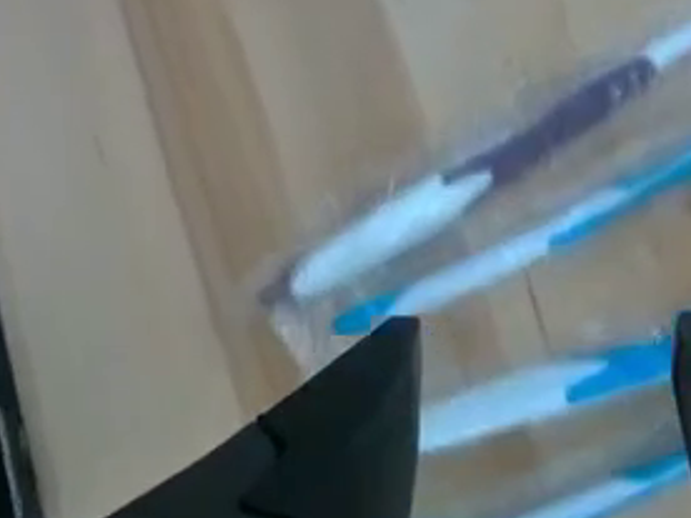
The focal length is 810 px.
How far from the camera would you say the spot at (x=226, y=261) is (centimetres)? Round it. Around 23cm.
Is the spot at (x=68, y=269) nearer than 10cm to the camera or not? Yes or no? no
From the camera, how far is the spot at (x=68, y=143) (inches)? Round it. Around 10in.
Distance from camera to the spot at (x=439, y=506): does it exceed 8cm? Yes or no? yes
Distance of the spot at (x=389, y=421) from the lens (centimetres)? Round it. Roughly 8cm from the viewpoint.
